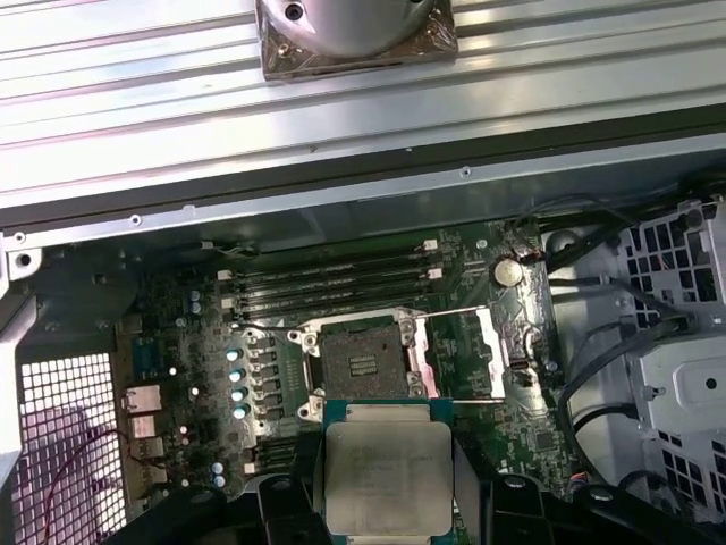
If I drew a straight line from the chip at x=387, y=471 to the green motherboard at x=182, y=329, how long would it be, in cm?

Approximately 23.0 centimeters.

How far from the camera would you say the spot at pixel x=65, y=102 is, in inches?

I'd estimate 14.4 inches.

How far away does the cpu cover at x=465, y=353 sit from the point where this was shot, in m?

The camera is 0.326 meters from the cpu cover at x=465, y=353.

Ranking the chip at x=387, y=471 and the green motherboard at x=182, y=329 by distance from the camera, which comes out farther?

The green motherboard, it's more distant.

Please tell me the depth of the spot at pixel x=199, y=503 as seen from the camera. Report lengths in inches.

It's roughly 4.1 inches from the lens.

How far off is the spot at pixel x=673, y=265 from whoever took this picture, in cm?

Approximately 28.4 centimeters.

